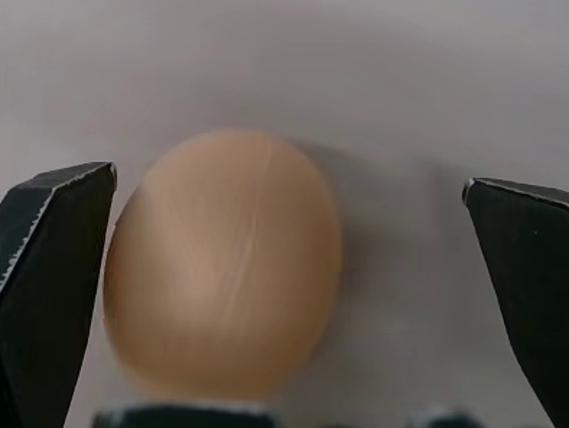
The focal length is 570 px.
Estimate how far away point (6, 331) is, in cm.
5.9
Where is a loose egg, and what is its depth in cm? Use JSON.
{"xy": [224, 260], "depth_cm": 8.8}
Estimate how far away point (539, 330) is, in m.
0.08
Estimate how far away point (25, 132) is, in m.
0.12
